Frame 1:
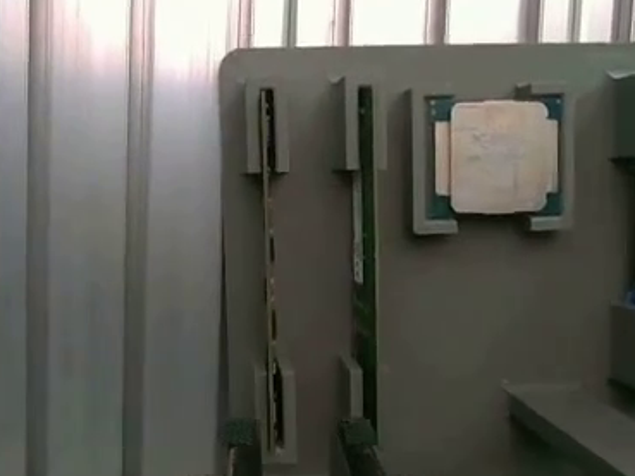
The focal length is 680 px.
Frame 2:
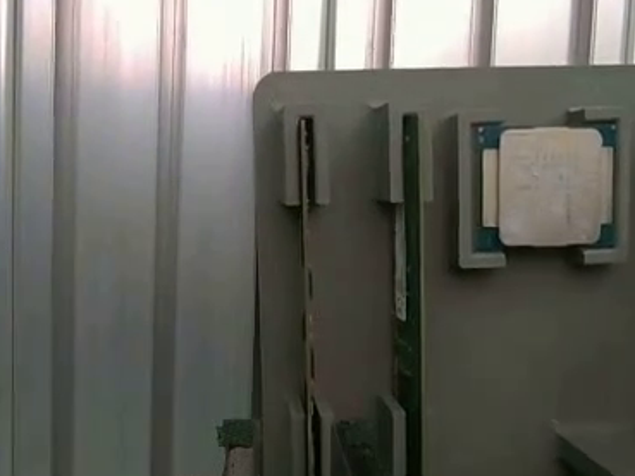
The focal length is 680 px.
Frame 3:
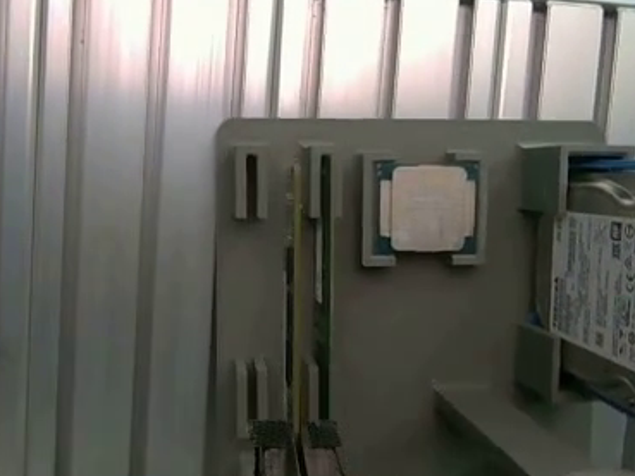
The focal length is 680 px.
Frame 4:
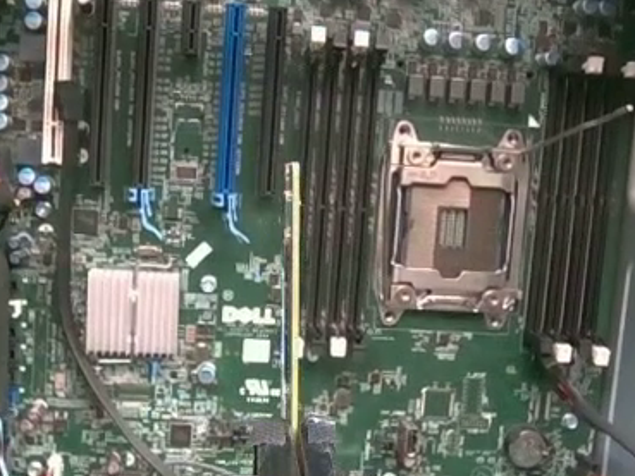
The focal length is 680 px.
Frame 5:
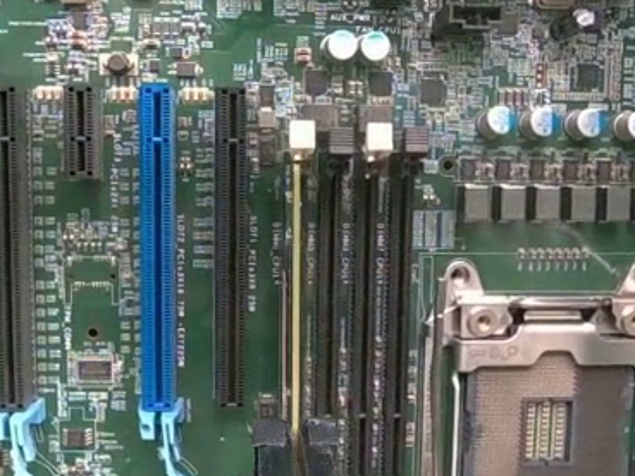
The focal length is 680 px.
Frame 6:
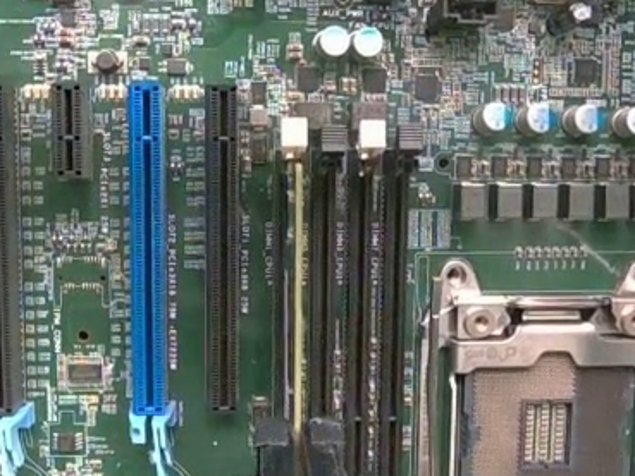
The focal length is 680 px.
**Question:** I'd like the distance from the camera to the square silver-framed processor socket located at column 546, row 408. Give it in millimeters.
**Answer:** 206 millimeters

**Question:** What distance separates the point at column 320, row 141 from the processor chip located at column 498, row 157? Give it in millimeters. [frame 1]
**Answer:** 68 millimeters

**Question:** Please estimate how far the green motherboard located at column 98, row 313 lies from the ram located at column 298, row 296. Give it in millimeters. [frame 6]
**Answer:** 57 millimeters

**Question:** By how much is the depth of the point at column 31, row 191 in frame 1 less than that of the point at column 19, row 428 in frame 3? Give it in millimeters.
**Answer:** 80 millimeters

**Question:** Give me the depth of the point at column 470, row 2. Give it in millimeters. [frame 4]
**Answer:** 344 millimeters

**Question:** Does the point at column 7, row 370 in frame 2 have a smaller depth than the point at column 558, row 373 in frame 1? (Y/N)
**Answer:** Y

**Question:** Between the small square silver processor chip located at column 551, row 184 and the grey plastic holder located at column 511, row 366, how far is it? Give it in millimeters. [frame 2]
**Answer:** 73 millimeters

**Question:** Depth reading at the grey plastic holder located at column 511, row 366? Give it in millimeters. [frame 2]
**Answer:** 273 millimeters

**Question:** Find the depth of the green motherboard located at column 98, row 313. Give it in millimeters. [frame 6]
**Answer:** 187 millimeters

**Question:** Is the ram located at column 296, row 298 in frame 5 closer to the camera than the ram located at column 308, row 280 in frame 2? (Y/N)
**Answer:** Y

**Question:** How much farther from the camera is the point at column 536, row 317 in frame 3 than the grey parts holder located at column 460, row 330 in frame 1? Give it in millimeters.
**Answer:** 86 millimeters

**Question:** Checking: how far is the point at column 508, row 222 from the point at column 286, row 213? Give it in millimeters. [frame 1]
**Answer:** 91 millimeters

